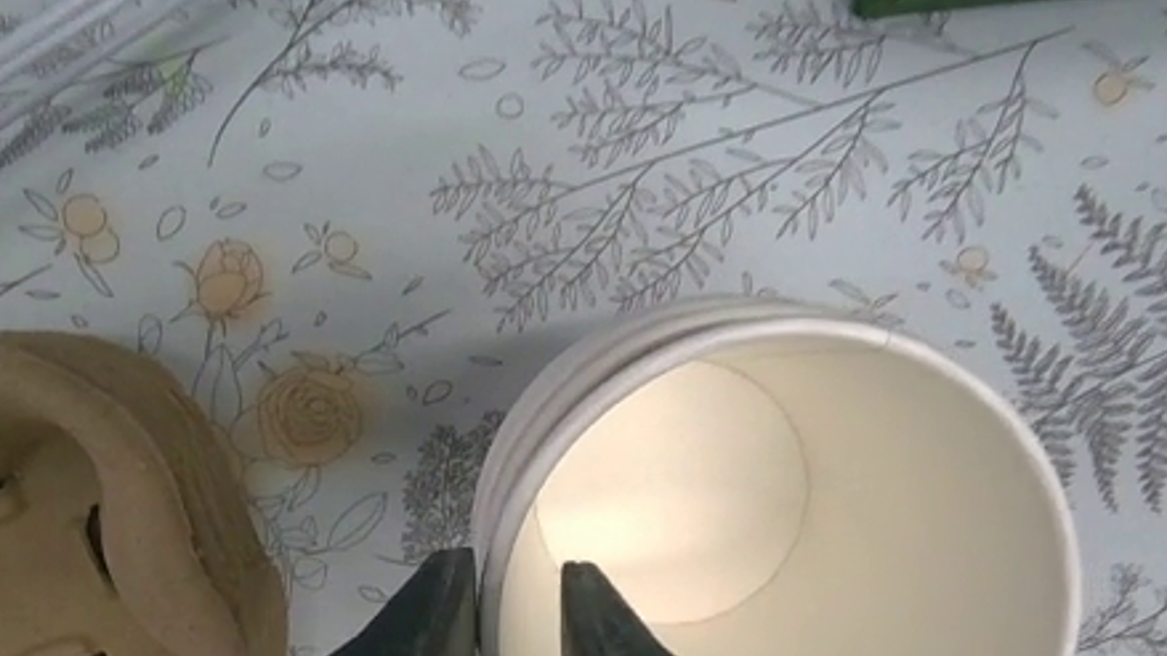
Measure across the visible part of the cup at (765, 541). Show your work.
Real size ≈ 8.3 cm
Edge pixels: (483, 588), (1063, 493)
Size in pixels = √((1063 − 483)² + (588 − 493)²) = 588 px
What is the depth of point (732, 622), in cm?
22.6
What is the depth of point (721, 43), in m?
0.26
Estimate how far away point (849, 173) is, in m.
0.27
